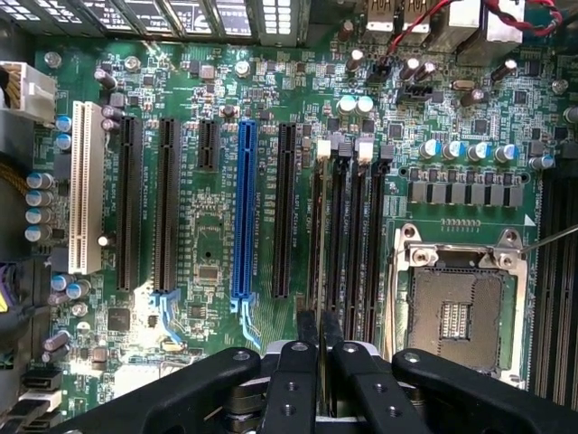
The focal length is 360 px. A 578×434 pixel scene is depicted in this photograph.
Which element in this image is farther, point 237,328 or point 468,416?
point 237,328

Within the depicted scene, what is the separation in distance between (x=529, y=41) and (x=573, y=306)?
146 millimetres

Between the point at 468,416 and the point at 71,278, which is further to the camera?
the point at 71,278

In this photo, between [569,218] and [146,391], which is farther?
[569,218]

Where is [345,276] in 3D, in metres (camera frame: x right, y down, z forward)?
(0.030, 0.029, 0.189)

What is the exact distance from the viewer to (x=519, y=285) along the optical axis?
0.628 feet

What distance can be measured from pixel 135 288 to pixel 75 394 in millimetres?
70

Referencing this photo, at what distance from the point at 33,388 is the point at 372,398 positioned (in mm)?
189

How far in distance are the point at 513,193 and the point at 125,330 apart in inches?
8.55

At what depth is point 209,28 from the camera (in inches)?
7.31

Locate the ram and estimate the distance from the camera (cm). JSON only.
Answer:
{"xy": [318, 262], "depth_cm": 18.8}

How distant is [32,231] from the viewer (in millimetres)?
178

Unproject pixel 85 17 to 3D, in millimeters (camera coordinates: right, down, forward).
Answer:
(-96, -97, 167)

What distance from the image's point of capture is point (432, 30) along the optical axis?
0.175 meters

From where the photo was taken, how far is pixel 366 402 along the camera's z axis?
79mm

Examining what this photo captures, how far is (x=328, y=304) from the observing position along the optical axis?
0.189 metres

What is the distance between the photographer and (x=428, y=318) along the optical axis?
0.191 meters

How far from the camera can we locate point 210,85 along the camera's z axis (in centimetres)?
18.6

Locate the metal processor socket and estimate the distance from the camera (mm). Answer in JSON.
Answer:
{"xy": [456, 308], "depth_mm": 191}
